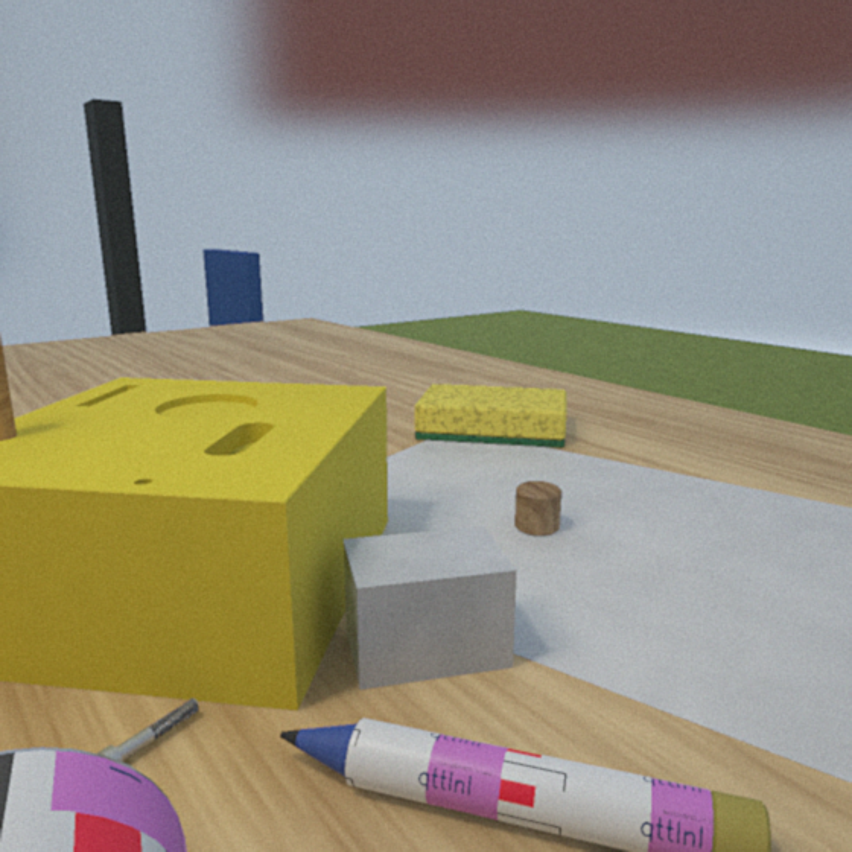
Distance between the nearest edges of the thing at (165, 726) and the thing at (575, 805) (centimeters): 3.7 cm
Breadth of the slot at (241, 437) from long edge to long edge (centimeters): 1.6 cm
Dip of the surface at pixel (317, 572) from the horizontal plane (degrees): 90 degrees
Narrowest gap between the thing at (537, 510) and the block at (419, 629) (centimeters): 8.2 cm
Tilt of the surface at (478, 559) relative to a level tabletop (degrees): 0 degrees
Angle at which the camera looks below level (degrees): 16 degrees
